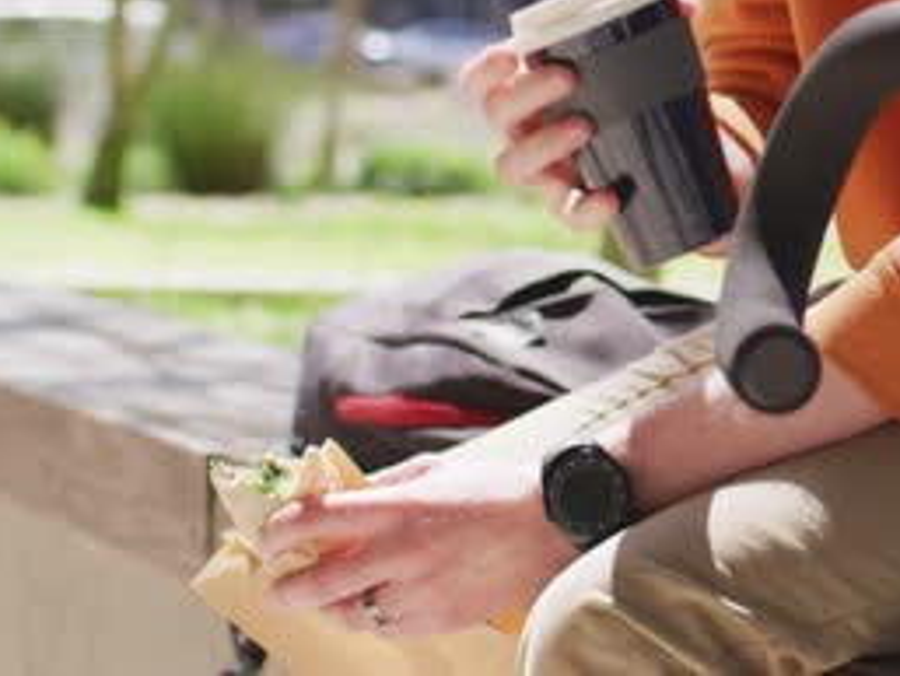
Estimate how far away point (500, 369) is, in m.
2.46
